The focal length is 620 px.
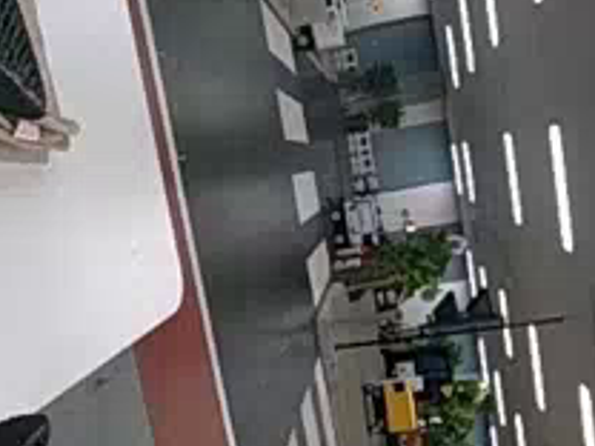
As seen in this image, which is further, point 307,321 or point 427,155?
point 427,155

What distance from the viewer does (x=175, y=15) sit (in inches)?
147.09

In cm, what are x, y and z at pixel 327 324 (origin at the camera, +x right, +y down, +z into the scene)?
(33.8, 115.4, 698.6)

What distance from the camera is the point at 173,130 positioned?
3378mm

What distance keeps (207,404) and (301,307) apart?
2961 mm

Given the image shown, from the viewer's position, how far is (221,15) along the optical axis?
4.901 meters

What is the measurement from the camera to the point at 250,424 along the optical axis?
150.31 inches

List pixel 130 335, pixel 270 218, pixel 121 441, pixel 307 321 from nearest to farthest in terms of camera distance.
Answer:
1. pixel 130 335
2. pixel 121 441
3. pixel 270 218
4. pixel 307 321

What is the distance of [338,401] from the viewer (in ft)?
22.992

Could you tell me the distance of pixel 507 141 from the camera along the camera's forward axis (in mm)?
8628

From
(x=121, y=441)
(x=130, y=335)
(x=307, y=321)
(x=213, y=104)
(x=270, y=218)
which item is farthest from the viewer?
(x=307, y=321)

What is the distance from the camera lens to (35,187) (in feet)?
1.364

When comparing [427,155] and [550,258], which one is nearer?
[550,258]

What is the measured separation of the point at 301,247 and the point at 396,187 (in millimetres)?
6768

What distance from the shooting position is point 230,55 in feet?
16.302

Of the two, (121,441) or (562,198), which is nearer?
(121,441)

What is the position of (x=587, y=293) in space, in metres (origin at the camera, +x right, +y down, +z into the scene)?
(2.752, 0.669, 5.874)

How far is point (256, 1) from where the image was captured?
6.475 m

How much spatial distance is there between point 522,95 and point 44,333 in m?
7.797

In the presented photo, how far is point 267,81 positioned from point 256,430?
3.630 metres

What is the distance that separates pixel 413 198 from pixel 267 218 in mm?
8281

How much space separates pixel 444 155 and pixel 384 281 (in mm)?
4955

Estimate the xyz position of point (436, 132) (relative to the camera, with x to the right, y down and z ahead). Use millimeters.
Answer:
(2823, -1822, 12843)
